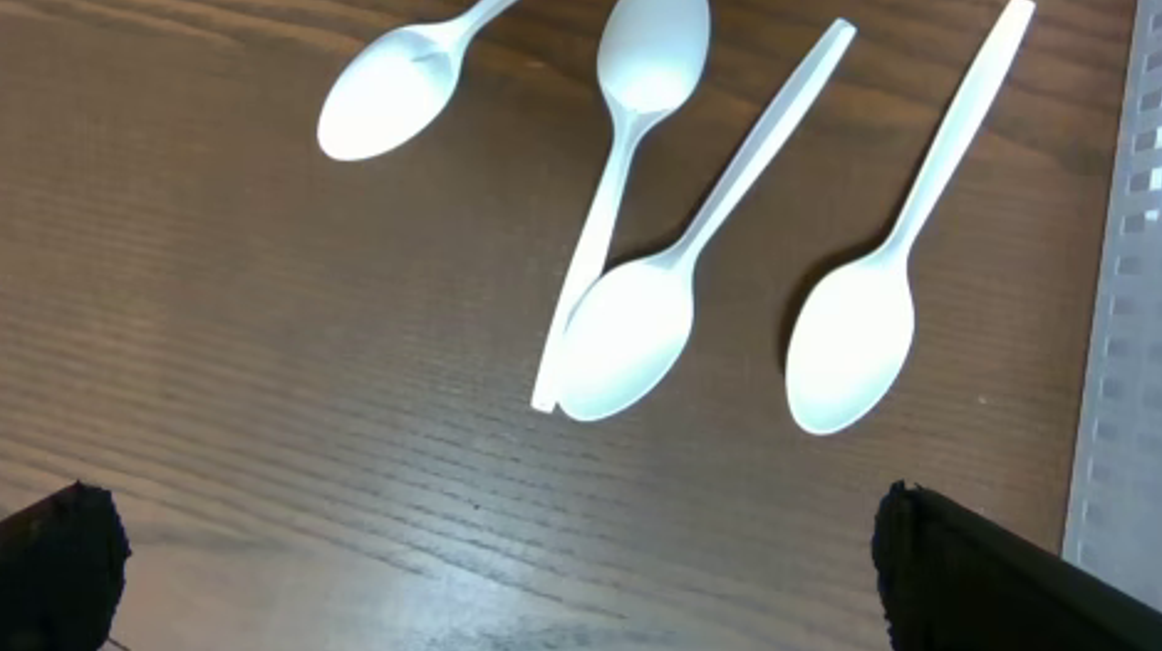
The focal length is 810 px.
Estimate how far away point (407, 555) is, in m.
0.292
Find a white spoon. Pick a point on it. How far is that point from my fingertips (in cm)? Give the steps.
Where the fingertips would meet: at (480, 530), depth ≈ 9.5 cm
White spoon: at (628, 330), depth ≈ 27.8 cm
Ahead = object depth - fingertip depth = 27.8 - 9.5 = 18.3 cm
Right of the fingertips ≈ 4.9 cm
Down from the fingertips ≈ -0.5 cm
Straight-line distance = √(ahead² + right² + down²) = √(18.3² + 4.9² + (-0.5)²) = 19.0 cm
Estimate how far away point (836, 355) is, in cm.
27.4
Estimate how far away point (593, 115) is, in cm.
29.2
